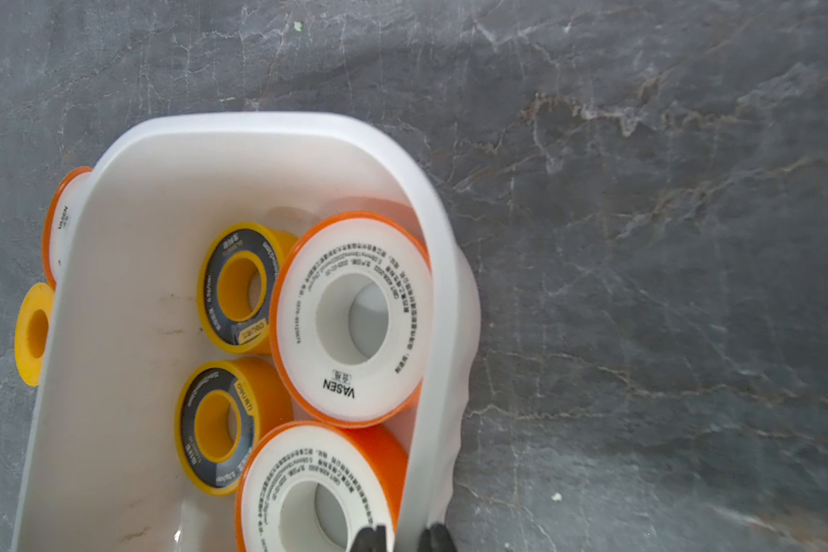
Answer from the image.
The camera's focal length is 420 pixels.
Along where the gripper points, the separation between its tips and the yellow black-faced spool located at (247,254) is 10.8 centimeters.
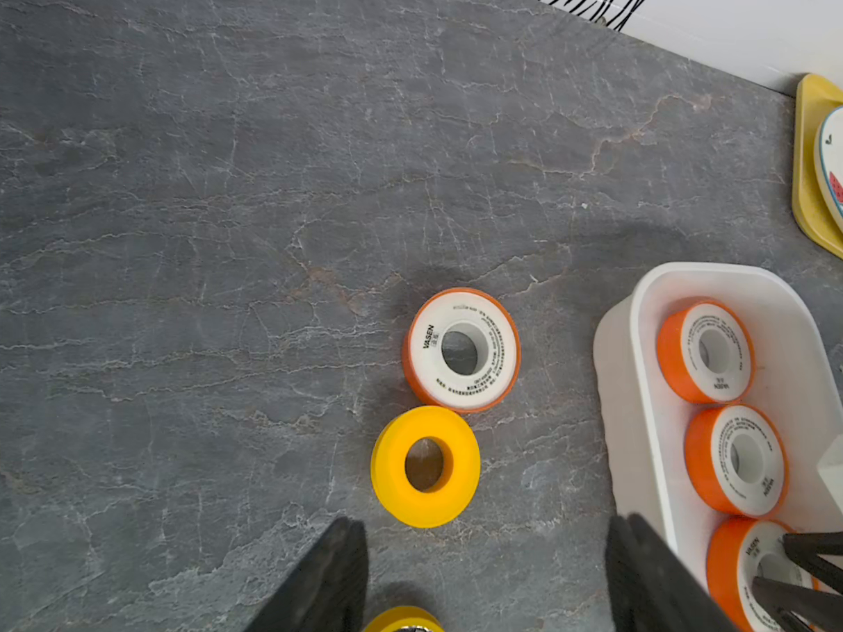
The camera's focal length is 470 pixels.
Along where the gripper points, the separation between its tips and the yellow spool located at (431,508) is 10.5 centimeters.
